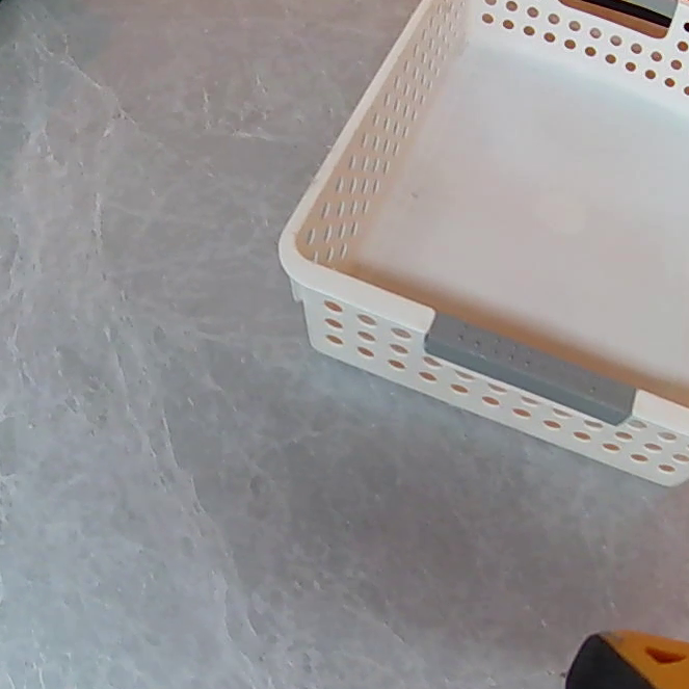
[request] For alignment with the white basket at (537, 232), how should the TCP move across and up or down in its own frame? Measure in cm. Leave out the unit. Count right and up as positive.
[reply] 14.7, -3.4
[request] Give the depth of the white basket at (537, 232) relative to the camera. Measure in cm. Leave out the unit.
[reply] 35.2
